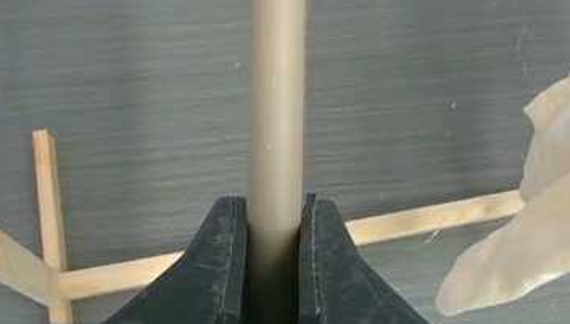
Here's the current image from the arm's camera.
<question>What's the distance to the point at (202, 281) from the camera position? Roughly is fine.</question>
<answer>about 10 cm</answer>
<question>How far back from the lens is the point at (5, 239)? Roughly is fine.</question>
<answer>about 41 cm</answer>
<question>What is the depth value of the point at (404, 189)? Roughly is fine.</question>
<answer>about 62 cm</answer>
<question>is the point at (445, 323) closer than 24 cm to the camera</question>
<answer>no</answer>
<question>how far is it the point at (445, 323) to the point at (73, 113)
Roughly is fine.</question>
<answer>about 37 cm</answer>
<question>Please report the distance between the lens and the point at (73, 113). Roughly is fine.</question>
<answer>about 62 cm</answer>
